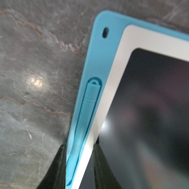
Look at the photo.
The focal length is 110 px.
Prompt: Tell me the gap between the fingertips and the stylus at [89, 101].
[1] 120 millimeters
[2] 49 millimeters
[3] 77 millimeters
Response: 2

